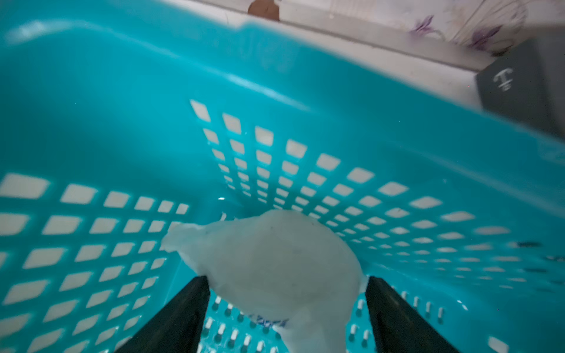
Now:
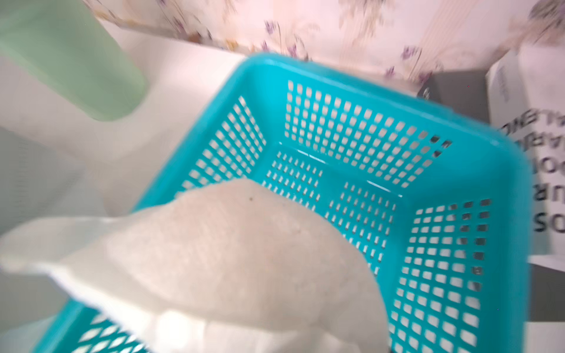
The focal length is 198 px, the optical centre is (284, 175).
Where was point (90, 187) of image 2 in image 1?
out of view
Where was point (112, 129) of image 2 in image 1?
out of view
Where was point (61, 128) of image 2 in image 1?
out of view
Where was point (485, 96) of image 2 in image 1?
out of view
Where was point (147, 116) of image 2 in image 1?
out of view
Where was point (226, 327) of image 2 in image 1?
moved
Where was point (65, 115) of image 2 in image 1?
out of view
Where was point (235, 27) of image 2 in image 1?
out of view
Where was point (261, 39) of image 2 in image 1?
out of view
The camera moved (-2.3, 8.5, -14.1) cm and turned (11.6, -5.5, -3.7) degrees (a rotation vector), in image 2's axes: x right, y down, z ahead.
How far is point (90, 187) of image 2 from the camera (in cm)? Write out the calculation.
Same point in image 1: out of view, so can't triangulate
Depth by eye: about 27.4 cm
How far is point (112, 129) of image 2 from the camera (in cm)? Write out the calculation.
Same point in image 1: out of view, so can't triangulate
Depth by eye: about 30.5 cm
